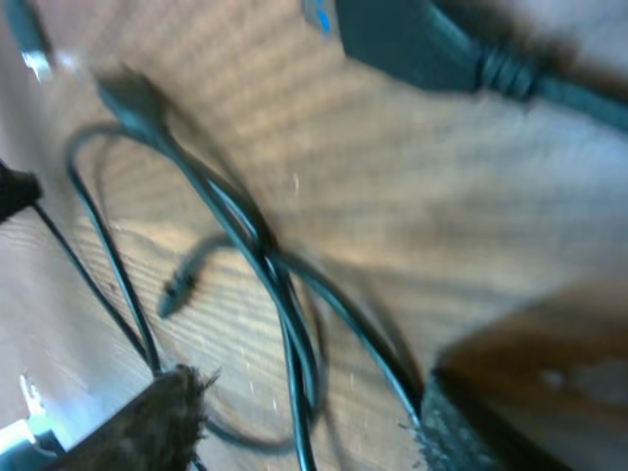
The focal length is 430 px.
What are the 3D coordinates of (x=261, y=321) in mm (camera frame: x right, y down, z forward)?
(-18, 29, 143)

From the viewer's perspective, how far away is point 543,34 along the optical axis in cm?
6.2

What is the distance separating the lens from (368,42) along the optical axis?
3.06 inches

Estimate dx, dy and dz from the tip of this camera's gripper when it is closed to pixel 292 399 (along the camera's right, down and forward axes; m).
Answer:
(-0.007, 0.018, 0.040)

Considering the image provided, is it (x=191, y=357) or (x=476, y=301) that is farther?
(x=191, y=357)

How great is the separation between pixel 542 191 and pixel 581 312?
0.071 feet

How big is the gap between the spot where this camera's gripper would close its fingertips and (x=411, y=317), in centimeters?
2.7

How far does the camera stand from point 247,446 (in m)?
0.18

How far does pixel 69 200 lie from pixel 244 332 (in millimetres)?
164

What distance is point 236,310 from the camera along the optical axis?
0.500ft

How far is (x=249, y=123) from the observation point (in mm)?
115

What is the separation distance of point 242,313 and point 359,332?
0.06 meters

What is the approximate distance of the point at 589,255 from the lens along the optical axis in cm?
6.7

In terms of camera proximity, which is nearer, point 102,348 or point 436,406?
point 436,406

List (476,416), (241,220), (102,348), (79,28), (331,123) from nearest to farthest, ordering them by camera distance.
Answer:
(476,416)
(331,123)
(241,220)
(79,28)
(102,348)

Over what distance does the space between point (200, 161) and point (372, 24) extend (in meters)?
0.08

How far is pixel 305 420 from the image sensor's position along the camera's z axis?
0.446 ft

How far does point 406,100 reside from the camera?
8.1 centimetres

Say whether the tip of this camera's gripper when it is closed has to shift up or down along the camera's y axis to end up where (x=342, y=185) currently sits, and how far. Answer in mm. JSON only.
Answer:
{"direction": "up", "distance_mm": 46}

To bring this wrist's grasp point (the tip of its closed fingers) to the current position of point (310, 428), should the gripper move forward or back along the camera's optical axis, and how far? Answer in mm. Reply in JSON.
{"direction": "forward", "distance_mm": 45}

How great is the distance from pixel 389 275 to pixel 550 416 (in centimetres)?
4.2

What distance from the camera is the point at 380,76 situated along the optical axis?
3.29 inches

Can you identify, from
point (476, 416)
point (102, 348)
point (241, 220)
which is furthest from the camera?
point (102, 348)

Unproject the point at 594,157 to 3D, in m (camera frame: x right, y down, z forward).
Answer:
(0.042, -0.012, 0.063)

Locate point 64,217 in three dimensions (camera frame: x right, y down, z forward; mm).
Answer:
(-158, -11, 269)

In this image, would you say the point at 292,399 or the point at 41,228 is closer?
the point at 292,399

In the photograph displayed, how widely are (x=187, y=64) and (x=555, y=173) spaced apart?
10.5 cm
